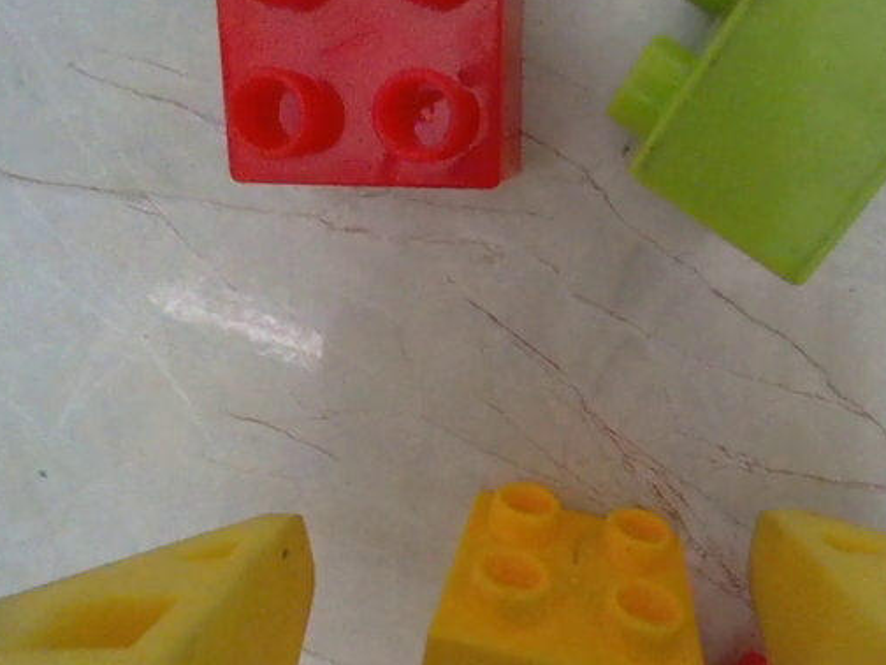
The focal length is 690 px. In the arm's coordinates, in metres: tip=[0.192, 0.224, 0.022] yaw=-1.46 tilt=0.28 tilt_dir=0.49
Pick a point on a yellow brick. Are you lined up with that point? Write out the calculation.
Yellow brick: pixel (570, 584)
Where the gripper would land: (528, 548)
Error right in the image ≈ 0.006 m
Error up in the image ≈ -0.001 m
Image right, in the arm's axes = (cos(yaw), sin(yaw)) = (cos(-1.46), sin(-1.46)) = (0.111, -0.994)
Image up, in the arm's axes = (-sin(yaw), cos(yaw)) = (0.994, 0.111)
Move = error right × image right + error up × image up = 0.006 × (0.111, -0.994) + (-0.001) × (0.994, 0.111) = (0.000, -0.006) m
Goal = tip + move = (0.192, 0.224) + (0.000, -0.006) = (0.192, 0.218) m
Distance to move = √(0.000² + (-0.006)²) = 0.006 m
Lined up (within 0.02 m)? 0.006 < 0.02, so yes
